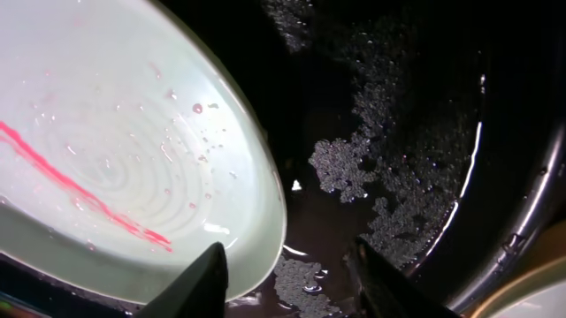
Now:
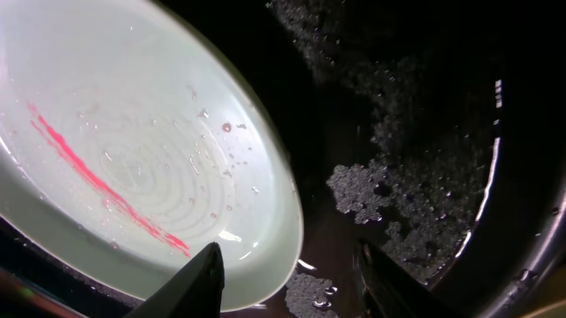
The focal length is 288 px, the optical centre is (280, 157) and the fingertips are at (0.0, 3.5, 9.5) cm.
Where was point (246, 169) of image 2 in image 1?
[222, 152]
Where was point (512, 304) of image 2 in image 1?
[501, 270]
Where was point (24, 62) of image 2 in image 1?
out of view
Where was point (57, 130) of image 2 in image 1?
[9, 124]
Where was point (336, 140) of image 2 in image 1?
[315, 113]
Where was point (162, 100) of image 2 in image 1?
[123, 81]
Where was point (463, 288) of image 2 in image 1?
[453, 259]
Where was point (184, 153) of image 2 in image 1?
[154, 140]
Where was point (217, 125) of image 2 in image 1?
[186, 107]
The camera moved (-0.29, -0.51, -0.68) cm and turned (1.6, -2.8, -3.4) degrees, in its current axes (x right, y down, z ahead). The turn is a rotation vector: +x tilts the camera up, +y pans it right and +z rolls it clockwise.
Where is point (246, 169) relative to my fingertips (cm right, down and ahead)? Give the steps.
In image 1: (222, 152)
Lens distortion: small
Without the rotation = (222, 152) rotated by (-1.6, 2.8, 3.4) degrees = (237, 157)
Parallax in y = 157 - 169 = -12 px
Pixels from centre = 157 - 157 = 0 px
Depth = (focal length * move down - pixels from centre * move ahead) / parallax = (288 * (-0.51) - 0 * (-0.68)) / (-12) = (-146.88 - 0) / (-12) = -146.88 / (-12) = 12.2 cm
Right of the camera = (x - centre x) * depth / focal length = (246 - 280) * 12.2 / 288 = -1.4 cm
Down from the camera = (y - centre y) * depth / focal length = (169 - 157) * 12.2 / 288 = 0.5 cm
From the fingertips = (right, down, depth) - fingertips = (-1.4, 0.5, 12.2) - (0.0, 3.5, 9.5) = (-1.4, -3.0, 2.7) cm
Between the fingers? no
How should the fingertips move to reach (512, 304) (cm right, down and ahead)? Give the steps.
In image 1: (501, 270)
Lens distortion: small
Without the rotation = (501, 270) rotated by (-1.6, 2.8, 3.4) degrees = (519, 298)
Parallax in x = 519 - 512 = 7 px, too small to triangulate
Depth by eye ~ 11.2 cm
Right of the camera = (x - centre x) * depth / focal length = (512 - 280) * 11.2 / 288 = 9.0 cm
Down from the camera = (y - centre y) * depth / focal length = (304 - 157) * 11.2 / 288 = 5.7 cm
From the fingertips = (right, down, depth) - fingertips = (9.0, 5.7, 11.2) - (0.0, 3.5, 9.5) = (9.0, 2.2, 1.7) cm
Between the fingers? no
